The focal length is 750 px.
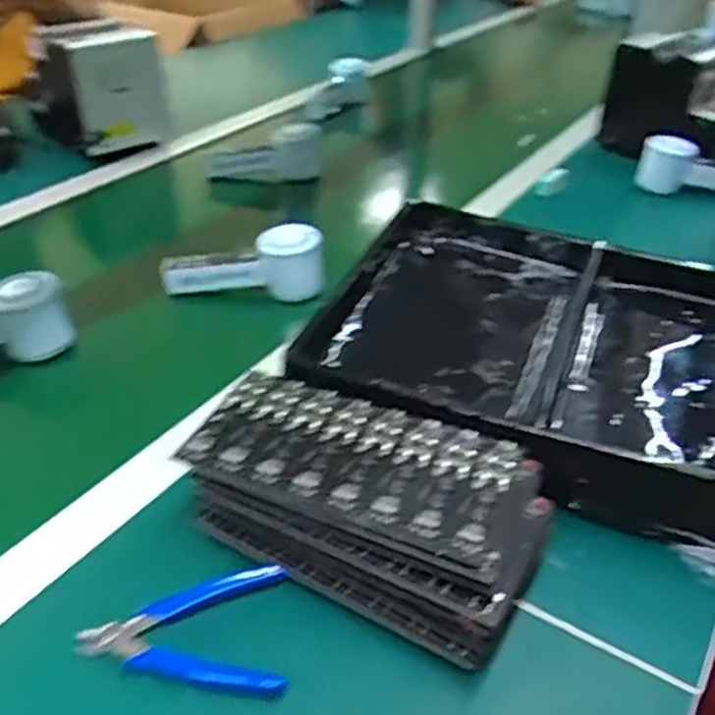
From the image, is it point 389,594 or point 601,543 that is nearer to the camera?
point 389,594

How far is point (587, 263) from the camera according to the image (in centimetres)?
68.5

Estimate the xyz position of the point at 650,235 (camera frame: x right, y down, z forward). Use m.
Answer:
(0.397, -0.166, 1.013)

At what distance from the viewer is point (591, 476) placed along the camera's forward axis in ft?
1.574

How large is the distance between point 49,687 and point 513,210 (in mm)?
956

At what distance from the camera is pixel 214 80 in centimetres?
181.2

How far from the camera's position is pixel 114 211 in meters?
1.039

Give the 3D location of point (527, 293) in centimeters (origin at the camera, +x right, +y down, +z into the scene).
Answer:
(15.3, -5.8, 67.0)

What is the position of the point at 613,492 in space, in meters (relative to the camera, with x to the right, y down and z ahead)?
(0.164, 0.087, 0.480)

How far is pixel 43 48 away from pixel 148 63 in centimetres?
13.9

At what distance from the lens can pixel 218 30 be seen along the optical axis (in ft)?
5.566

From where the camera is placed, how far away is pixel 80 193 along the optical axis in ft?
3.258

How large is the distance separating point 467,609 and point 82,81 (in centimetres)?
99.5

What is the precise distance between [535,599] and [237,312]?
0.453 metres

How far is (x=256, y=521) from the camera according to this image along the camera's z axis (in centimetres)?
45.4

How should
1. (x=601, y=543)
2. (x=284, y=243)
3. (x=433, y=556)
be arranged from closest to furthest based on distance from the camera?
(x=433, y=556) → (x=601, y=543) → (x=284, y=243)

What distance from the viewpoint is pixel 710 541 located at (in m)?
0.470

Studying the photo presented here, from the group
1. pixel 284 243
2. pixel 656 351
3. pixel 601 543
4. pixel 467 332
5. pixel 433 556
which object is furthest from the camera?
pixel 284 243

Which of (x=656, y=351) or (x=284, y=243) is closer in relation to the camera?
(x=656, y=351)

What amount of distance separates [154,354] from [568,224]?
63.2 centimetres

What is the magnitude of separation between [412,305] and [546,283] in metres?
0.123

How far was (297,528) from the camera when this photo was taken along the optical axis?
43.9cm

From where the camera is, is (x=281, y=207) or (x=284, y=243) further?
(x=281, y=207)
